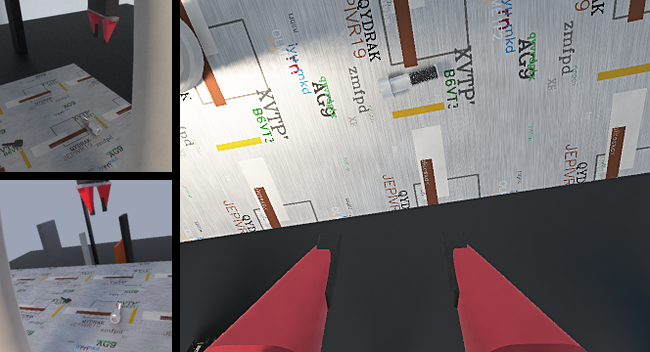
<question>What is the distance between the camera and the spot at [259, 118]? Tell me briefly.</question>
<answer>Close to 14.0 inches.</answer>
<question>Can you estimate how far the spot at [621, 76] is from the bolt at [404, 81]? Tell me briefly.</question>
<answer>About 9.3 inches, straight-line.</answer>
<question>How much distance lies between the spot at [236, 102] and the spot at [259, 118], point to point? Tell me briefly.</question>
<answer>1.2 inches or so.</answer>
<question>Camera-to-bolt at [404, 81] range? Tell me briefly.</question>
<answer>Around 12.9 inches.</answer>
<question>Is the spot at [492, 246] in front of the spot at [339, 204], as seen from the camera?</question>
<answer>no</answer>
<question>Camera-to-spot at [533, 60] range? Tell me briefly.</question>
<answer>Close to 13.6 inches.</answer>
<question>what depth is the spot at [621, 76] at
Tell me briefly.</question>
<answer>Maybe 14.1 inches.</answer>
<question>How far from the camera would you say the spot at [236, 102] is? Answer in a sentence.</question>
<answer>The spot at [236, 102] sits about 13.6 inches away.</answer>
